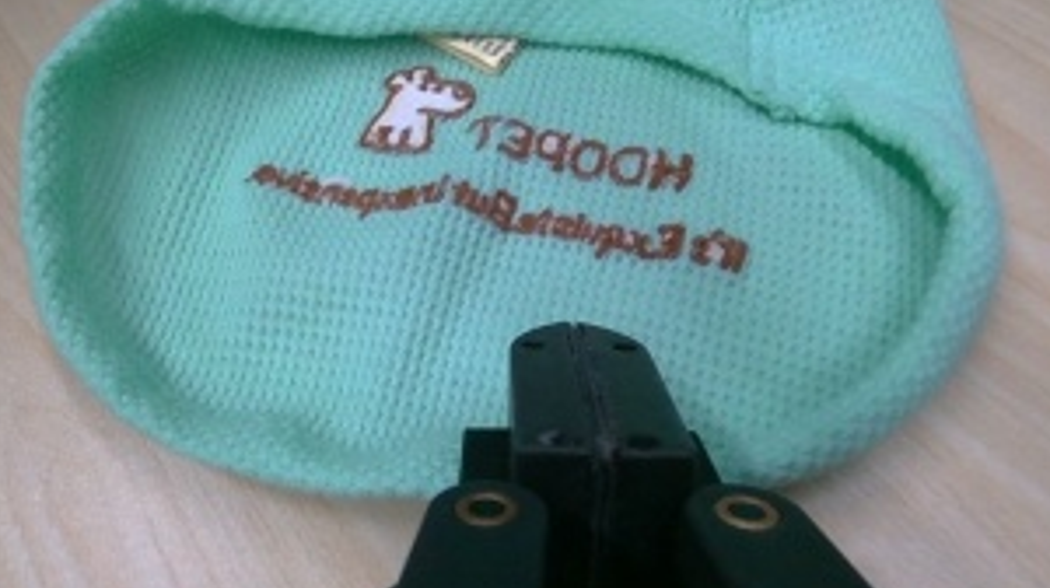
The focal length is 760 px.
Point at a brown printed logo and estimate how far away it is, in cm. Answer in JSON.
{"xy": [428, 96], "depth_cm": 16.1}
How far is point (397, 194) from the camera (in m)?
0.148
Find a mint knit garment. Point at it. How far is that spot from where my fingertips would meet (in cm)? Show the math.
Where the fingertips would meet: at (556, 372), depth ≈ 11.2 cm
Mint knit garment: at (323, 204), depth ≈ 14.9 cm
Forward = object depth − fingertip depth = 14.9 − 11.2 = 3.7 cm
Right of the fingertips ≈ -4.3 cm
Down from the fingertips ≈ -3.1 cm
Straight-line distance = √(forward² + right² + down²) = √(3.7² + (-4.3)² + (-3.1)²) = 6.5 cm
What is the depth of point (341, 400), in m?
0.122
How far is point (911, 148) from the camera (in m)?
0.137
